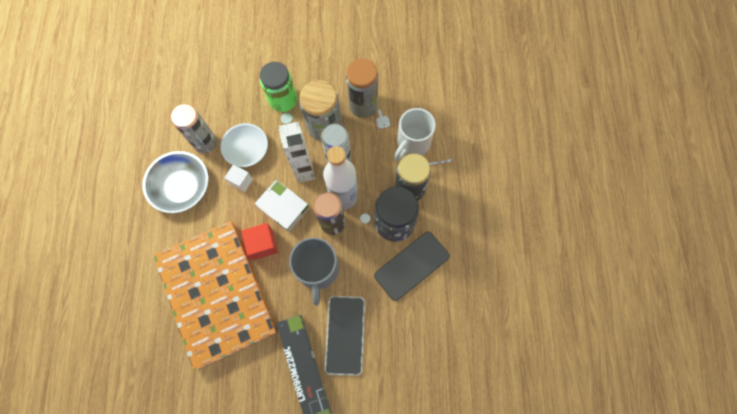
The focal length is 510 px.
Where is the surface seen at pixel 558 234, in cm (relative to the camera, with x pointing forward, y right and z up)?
(105.3, 39.2, -5.7)

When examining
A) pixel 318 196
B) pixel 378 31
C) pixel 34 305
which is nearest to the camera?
pixel 318 196

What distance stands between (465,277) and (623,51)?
25.55 inches

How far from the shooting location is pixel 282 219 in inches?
40.83

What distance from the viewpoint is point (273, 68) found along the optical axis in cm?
104.4

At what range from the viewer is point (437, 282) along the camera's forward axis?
1.028 m

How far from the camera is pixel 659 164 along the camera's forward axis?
3.587ft

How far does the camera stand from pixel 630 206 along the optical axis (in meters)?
1.068

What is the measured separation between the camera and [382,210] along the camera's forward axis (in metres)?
0.944

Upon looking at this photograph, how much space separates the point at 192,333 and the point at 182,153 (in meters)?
0.378

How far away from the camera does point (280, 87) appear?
1.041 meters

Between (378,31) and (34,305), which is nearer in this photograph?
(34,305)

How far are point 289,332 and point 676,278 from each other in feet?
2.551

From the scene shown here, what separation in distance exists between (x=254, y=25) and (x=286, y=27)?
0.251ft

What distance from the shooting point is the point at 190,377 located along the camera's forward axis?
982 millimetres

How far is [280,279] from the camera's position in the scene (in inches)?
40.67

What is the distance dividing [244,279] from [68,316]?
36.2cm

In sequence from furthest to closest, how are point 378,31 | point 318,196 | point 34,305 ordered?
point 378,31, point 34,305, point 318,196

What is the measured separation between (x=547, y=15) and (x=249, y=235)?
2.798 feet

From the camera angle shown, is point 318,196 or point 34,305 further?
point 34,305

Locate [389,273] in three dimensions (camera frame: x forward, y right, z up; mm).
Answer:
(1026, 42, -133)

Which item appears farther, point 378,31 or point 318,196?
point 378,31

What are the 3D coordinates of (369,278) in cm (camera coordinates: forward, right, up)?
(103.1, 0.2, -14.6)
